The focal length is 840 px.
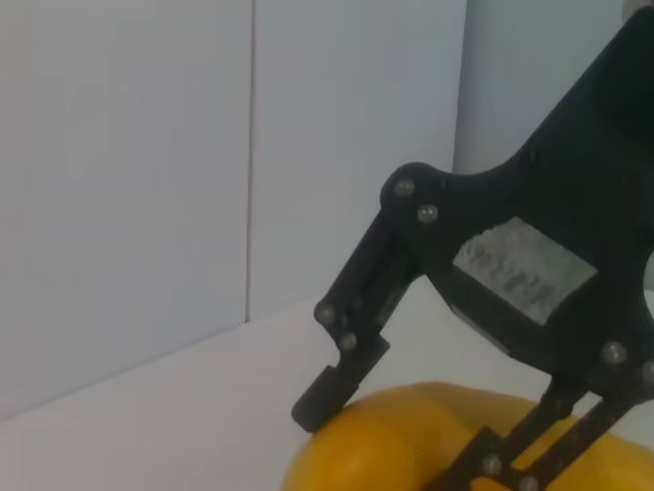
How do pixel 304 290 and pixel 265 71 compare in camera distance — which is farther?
pixel 304 290

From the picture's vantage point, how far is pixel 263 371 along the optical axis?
58.4cm

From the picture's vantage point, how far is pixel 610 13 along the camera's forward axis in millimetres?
827

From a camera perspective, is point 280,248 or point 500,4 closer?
point 280,248

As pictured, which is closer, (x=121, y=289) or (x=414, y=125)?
(x=121, y=289)

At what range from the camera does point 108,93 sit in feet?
1.668

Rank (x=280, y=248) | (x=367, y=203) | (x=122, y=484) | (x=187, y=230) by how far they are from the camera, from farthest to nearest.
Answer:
1. (x=367, y=203)
2. (x=280, y=248)
3. (x=187, y=230)
4. (x=122, y=484)

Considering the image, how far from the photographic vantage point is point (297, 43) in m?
0.657

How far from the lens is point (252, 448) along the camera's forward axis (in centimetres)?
47.7

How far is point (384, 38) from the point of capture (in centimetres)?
76.3

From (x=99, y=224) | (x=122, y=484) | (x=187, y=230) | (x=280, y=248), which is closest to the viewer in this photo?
(x=122, y=484)

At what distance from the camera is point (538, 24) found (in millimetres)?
868

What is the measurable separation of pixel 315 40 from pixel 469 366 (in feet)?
0.924

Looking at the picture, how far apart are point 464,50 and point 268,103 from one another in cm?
35.2

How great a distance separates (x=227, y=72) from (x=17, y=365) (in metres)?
0.245

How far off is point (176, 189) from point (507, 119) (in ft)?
1.483

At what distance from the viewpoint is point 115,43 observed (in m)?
0.506

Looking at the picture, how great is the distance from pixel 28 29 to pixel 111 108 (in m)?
0.074

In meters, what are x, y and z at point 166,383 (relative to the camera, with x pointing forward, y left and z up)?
(0.556, 0.106, -0.091)

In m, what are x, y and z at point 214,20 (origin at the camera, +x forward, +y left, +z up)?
(0.574, 0.077, 0.154)

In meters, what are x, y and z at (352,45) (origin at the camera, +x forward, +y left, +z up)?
(0.721, -0.022, 0.171)

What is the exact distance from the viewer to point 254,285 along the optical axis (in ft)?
2.197

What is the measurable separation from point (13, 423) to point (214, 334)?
18.2cm
